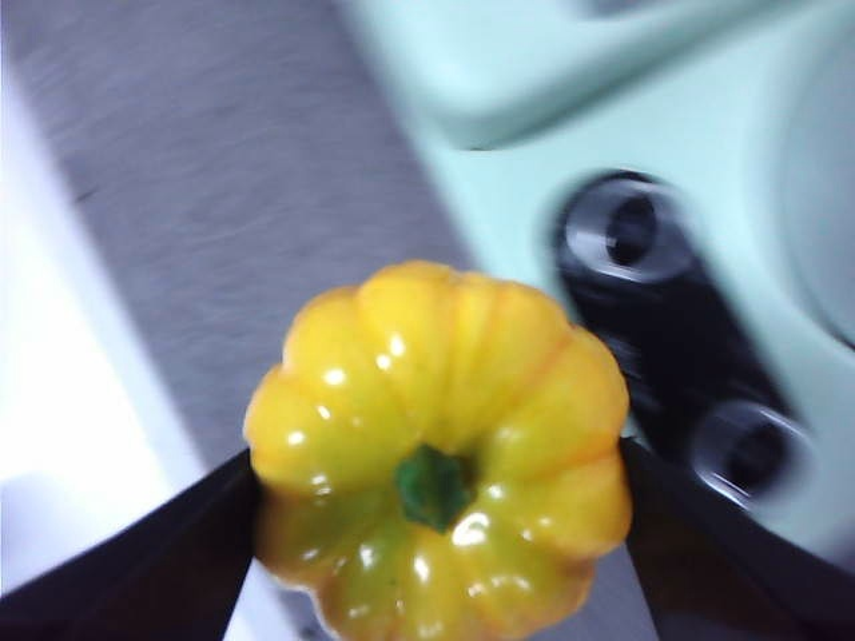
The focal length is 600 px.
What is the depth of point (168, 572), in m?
0.085
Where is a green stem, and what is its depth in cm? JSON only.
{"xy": [430, 488], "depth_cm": 9.2}
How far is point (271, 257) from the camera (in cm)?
27.4
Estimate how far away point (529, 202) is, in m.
0.214
